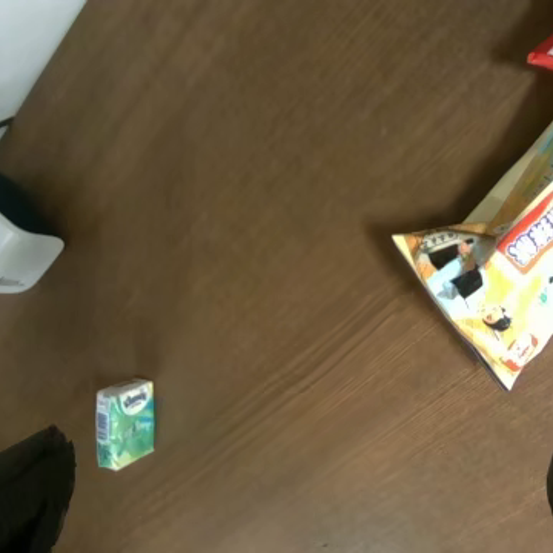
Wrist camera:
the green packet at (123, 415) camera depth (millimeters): 468
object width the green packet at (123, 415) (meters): 0.057
